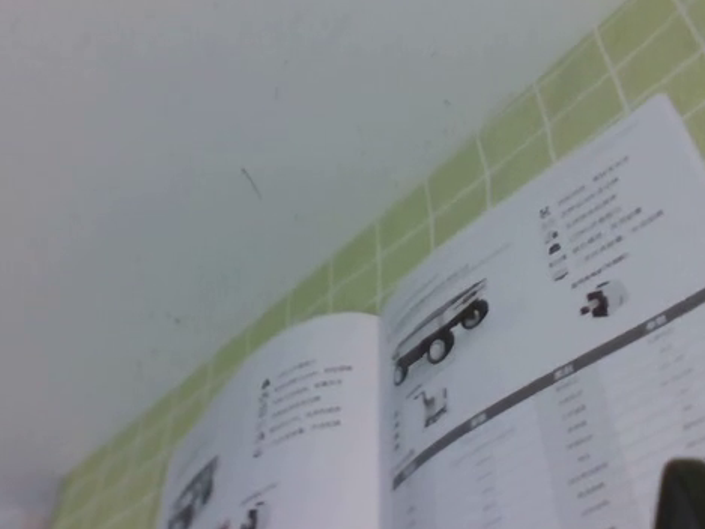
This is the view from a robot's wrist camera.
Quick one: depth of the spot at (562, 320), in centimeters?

42.9

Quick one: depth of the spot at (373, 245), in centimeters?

61.7

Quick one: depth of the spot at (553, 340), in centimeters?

42.5

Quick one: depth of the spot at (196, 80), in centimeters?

56.8

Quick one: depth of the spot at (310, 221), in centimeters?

64.0

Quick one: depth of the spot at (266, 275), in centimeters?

66.6

